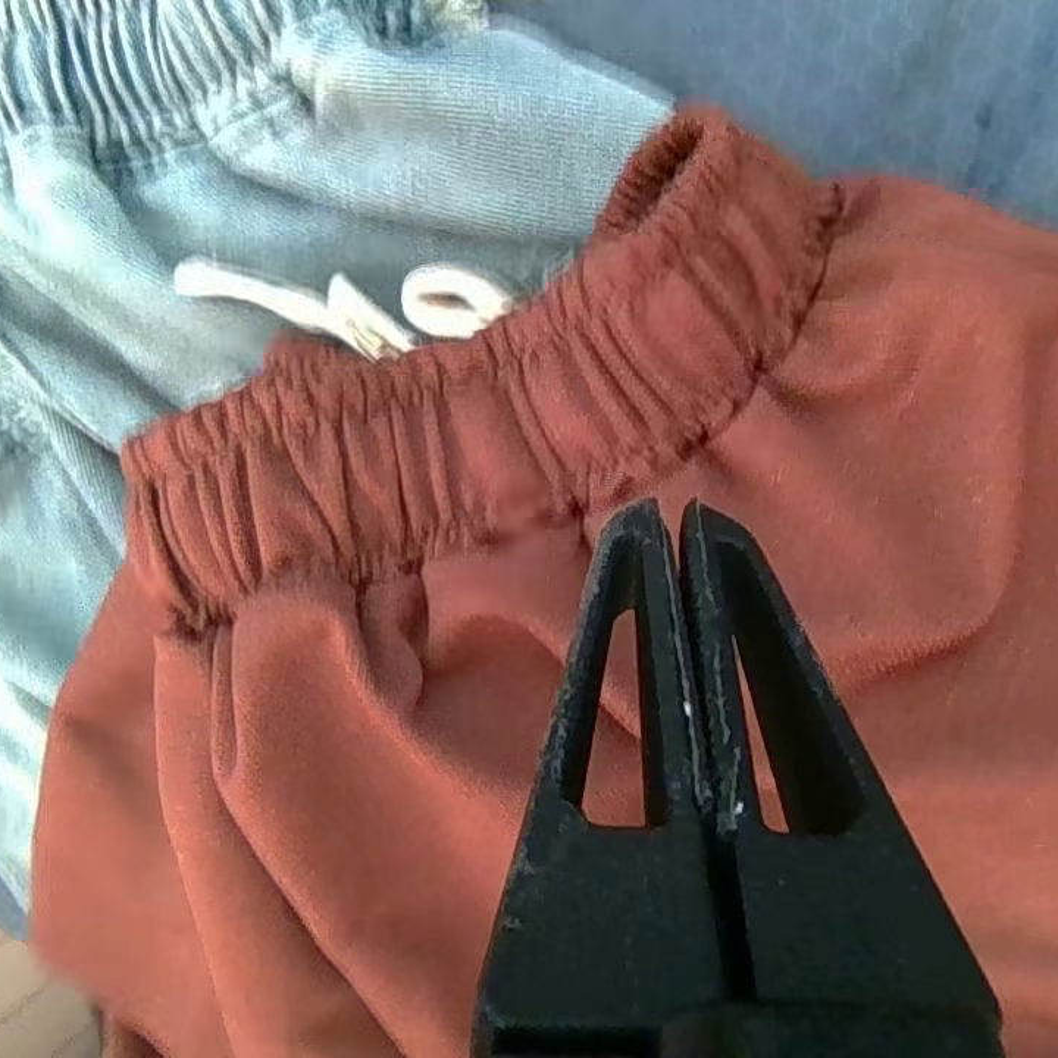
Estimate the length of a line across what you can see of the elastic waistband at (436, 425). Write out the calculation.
Physical span ≈ 14.5 cm
Edge pixels: (150, 589), (838, 197)
Span in pixels = √((838 − 150)² + (589 − 197)²) = 792 px
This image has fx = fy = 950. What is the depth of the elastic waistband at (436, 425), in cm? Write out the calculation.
Distance = focal length × physical span / span in pixels = 950 × 14.5 / 792 = 17.4 cm
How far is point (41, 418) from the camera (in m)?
0.292
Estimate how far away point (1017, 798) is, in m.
0.167
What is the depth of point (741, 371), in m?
0.164
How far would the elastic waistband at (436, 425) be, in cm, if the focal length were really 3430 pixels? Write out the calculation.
Distance = focal length × physical span / span in pixels = 3430 × 14.5 / 792 = 62.8 cm
